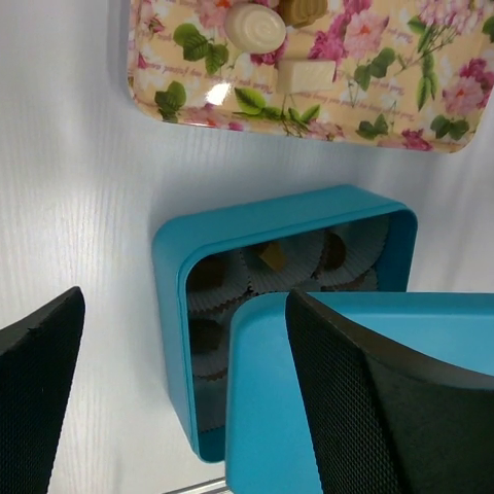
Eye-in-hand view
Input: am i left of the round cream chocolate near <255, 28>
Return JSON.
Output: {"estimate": true}
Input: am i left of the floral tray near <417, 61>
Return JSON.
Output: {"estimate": true}
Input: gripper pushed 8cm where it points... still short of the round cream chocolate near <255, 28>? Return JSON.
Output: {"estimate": true}
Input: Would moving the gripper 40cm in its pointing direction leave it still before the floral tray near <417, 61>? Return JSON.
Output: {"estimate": false}
